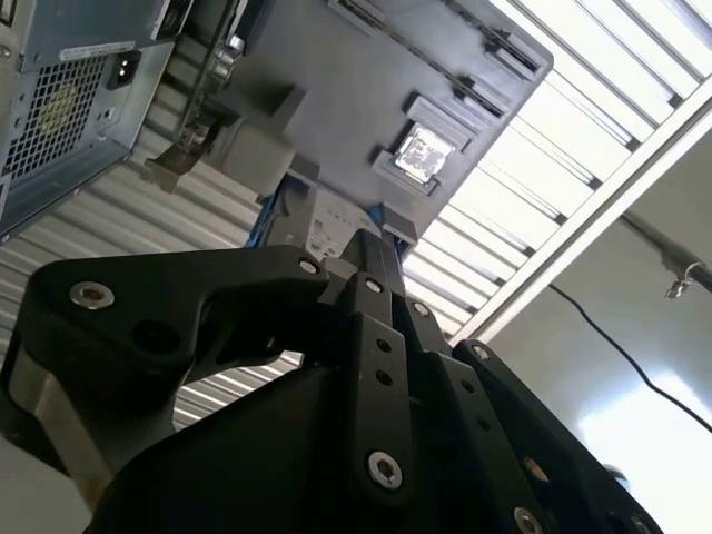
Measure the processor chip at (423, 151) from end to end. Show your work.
True size ≈ 3.5 cm
Edges: (409, 174), (436, 134)
Size in the image = √((436 - 409)² + (174 - 134)²) = 48 px
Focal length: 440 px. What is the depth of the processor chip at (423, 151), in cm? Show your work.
Distance from the camera = focal length × true size / size in the image = 440 × 3.5 / 48 = 32.1 cm
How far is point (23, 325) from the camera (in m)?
0.068
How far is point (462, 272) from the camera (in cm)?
41.5
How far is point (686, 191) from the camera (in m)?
0.566
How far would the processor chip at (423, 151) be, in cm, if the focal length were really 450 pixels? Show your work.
Distance from the camera = focal length × true size / size in the image = 450 × 3.5 / 48 = 32.8 cm
